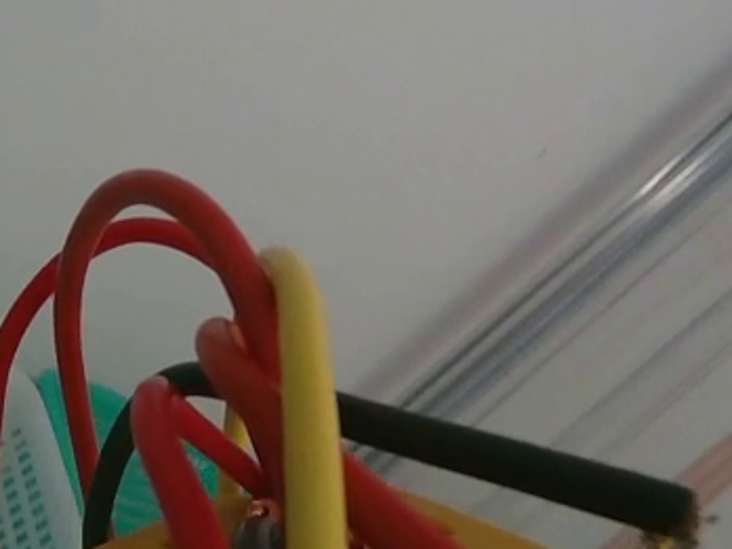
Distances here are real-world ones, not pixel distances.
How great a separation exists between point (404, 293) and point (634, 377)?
25.4cm

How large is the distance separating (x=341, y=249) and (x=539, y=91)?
25.4 centimetres

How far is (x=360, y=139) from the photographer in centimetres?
74.5

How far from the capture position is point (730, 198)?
91.8cm

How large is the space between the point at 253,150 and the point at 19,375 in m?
0.264

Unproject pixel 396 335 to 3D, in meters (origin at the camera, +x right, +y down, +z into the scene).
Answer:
(0.034, 0.070, 0.973)

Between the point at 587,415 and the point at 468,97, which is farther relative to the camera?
the point at 587,415

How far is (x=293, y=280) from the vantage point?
0.077 meters

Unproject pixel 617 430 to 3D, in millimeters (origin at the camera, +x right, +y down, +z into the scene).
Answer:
(256, 158, 874)

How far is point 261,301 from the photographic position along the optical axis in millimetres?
77

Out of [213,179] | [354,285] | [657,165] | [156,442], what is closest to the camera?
[156,442]

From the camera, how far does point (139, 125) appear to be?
0.616 meters

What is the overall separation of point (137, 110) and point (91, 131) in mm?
38

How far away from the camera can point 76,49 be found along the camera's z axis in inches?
21.69

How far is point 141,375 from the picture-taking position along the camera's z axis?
2.596 feet

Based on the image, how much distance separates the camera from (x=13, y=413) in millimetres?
534

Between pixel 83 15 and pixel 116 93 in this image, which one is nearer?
pixel 83 15

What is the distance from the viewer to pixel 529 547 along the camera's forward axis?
7.9cm

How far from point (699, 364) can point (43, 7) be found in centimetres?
70.2

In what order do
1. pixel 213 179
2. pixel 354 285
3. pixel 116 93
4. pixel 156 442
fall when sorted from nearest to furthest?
pixel 156 442
pixel 116 93
pixel 213 179
pixel 354 285

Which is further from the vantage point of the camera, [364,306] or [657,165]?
[657,165]

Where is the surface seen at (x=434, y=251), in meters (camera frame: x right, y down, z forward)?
(0.073, -0.026, 0.907)

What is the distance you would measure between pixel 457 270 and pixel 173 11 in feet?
1.608
